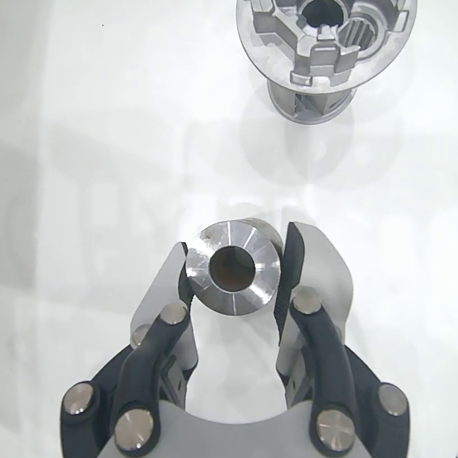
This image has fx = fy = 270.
Please work out how wide the short metal sleeve is.
A. 19 mm
B. 37 mm
C. 71 mm
D. 10 mm
B. 37 mm
Need to know the nearer one: the short metal sleeve or the table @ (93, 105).
A. the table
B. the short metal sleeve
B. the short metal sleeve
I want to know how far the short metal sleeve @ (233, 271) is from the table.
A. 72 mm
B. 253 mm
C. 135 mm
D. 474 mm
C. 135 mm
